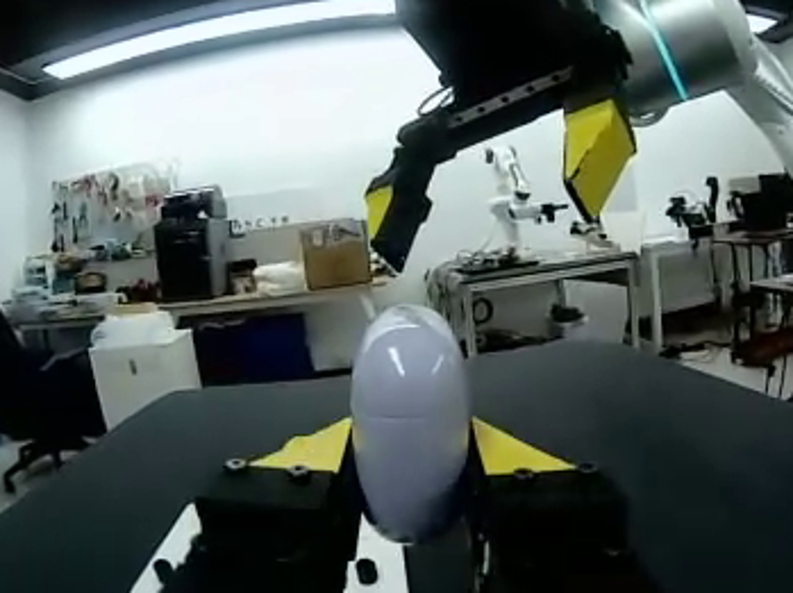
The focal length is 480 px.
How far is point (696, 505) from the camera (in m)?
0.23
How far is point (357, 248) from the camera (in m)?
2.48
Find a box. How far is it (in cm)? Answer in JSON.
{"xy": [332, 248], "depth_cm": 244.5}
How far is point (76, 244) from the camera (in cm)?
289.6
